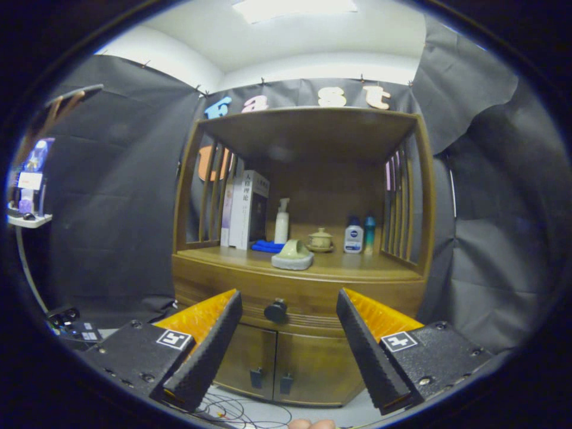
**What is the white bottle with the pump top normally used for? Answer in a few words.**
Dispensing liquid, such as lotion or soap

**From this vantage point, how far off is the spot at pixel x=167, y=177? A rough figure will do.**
109 cm

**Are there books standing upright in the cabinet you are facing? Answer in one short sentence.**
Yes, books are standing upright in the cabinet.

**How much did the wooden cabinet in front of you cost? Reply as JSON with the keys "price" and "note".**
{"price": null, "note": "can't tell the price from the photo"}

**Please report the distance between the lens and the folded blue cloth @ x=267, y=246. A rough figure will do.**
56 cm

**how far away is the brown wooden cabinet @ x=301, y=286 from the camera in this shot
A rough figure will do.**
32 cm

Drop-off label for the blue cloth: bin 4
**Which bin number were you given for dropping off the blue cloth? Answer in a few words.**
Bin 4

